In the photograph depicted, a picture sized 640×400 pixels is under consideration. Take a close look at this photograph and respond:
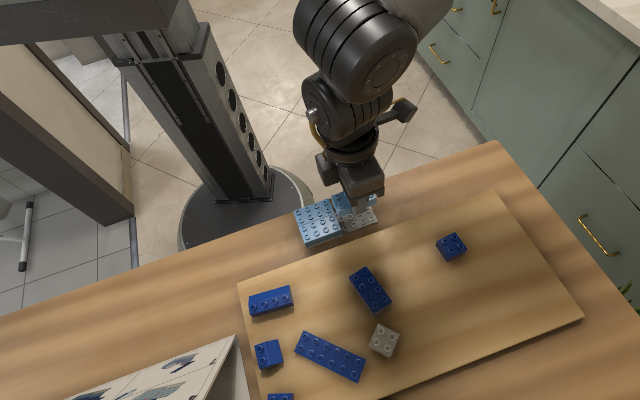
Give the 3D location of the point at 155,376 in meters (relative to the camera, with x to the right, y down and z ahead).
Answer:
(-0.216, 0.232, 0.465)

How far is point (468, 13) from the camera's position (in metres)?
1.38

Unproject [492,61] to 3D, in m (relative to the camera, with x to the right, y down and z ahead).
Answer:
(0.655, -0.526, 1.342)

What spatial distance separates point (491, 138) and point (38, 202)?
86.82 inches

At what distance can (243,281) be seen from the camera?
0.56 m

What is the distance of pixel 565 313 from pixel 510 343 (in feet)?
0.29

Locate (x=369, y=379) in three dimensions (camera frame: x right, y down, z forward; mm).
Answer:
(66, 239, 471)

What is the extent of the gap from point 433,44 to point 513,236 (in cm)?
141.7

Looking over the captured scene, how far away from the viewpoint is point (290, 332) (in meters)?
0.51

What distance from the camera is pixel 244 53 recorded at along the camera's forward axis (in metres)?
2.20

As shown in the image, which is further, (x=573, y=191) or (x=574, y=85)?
(x=573, y=191)

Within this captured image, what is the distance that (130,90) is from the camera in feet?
7.08

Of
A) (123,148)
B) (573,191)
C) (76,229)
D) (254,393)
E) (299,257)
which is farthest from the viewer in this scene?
(123,148)

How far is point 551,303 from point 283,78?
1.85 meters

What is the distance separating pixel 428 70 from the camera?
6.354 feet

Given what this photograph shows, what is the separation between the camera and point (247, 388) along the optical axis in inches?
19.35

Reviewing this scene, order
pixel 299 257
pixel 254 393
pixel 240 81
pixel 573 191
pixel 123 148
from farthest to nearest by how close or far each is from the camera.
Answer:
pixel 240 81 → pixel 123 148 → pixel 573 191 → pixel 299 257 → pixel 254 393

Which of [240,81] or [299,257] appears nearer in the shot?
[299,257]

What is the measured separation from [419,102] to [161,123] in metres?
1.31

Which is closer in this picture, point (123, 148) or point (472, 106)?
point (472, 106)

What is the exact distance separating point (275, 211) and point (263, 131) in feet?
2.27

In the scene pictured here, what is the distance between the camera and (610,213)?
106.6 cm

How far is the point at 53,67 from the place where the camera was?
1.45 m
